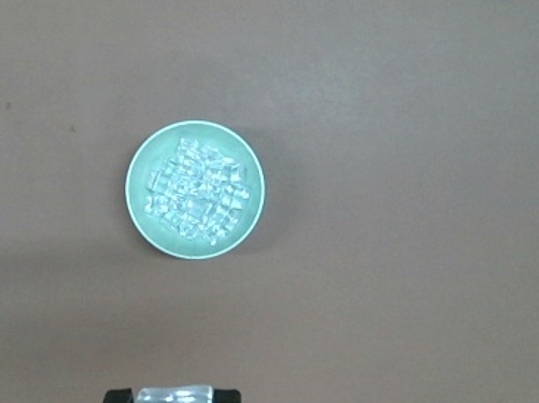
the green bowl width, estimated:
5 inches
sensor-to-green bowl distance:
22 inches
